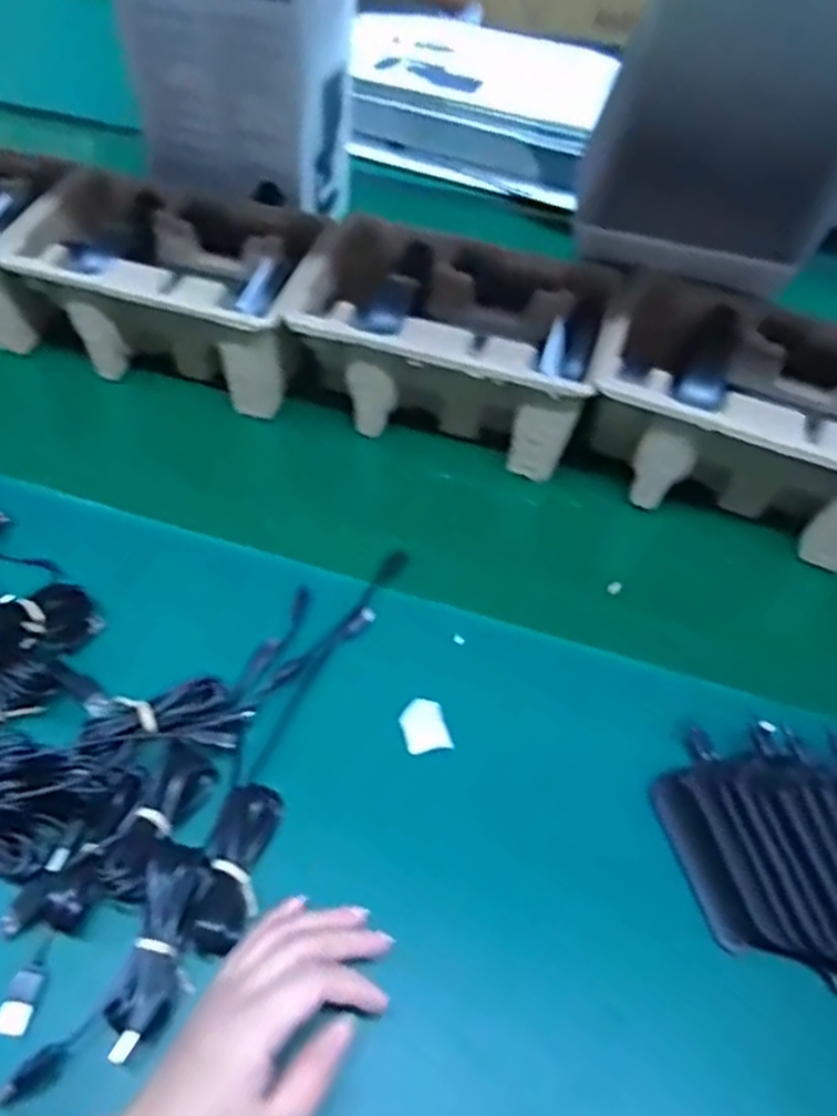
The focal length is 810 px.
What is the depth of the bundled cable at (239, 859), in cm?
43.5
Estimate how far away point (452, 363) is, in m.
0.577
